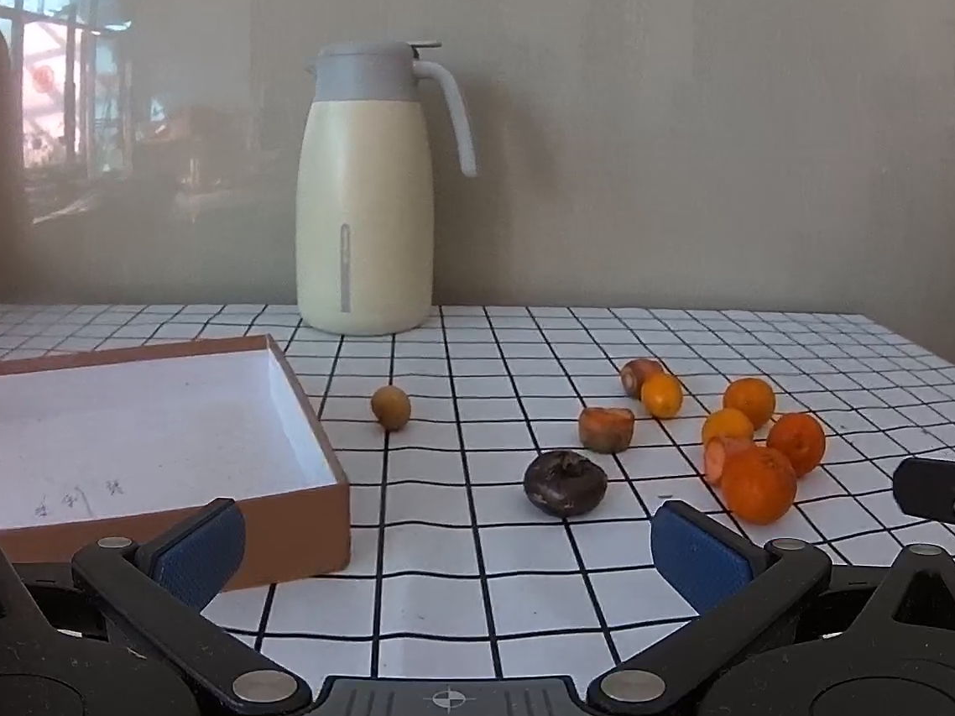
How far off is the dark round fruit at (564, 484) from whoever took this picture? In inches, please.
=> I'd say 12.5 inches.
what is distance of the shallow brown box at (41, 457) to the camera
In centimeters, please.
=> Roughly 33.4 centimeters.
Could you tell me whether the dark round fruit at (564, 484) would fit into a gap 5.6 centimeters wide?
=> Yes
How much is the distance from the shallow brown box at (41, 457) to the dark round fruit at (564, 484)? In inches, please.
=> Around 12.5 inches.
